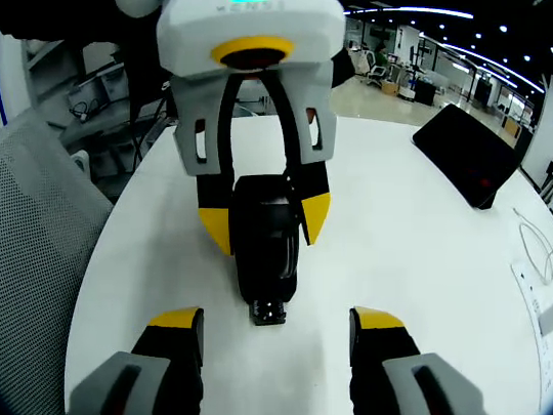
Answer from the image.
point column 429, row 289 farther than point column 197, row 124 by: 57 mm
camera-to-point column 416, row 166 distance: 330 mm
measured depth of point column 327, row 251: 207 mm
more remote of point column 426, row 261 and point column 375, row 176: point column 375, row 176
camera depth of point column 368, row 116: 2537 mm
